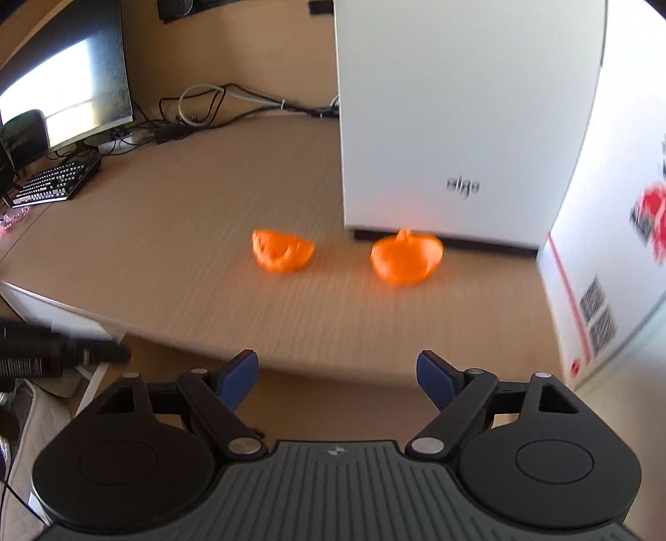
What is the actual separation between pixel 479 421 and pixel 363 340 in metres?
0.174

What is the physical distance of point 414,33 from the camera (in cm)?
14.0

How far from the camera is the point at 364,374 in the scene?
22.7cm

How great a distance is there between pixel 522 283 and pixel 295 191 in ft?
0.961

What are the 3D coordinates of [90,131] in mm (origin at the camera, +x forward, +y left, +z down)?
(483, 564, -350)

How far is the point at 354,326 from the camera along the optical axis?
0.253m

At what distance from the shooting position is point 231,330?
25.4cm

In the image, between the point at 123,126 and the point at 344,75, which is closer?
the point at 344,75

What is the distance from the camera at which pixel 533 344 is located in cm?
22.8

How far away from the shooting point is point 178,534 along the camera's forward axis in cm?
3.2

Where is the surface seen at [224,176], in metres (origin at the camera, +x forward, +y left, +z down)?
(0.446, 0.177, -0.169)

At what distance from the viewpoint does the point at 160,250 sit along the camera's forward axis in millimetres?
334

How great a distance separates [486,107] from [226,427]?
8.52 inches

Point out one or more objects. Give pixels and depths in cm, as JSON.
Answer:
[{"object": "white case", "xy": [458, 117], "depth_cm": 17.6}, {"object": "worktop", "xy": [175, 233], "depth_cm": 35.6}]

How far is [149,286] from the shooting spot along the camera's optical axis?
293mm

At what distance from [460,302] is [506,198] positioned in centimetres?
9.9

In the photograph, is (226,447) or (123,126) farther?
(123,126)

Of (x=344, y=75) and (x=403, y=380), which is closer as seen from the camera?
(x=344, y=75)
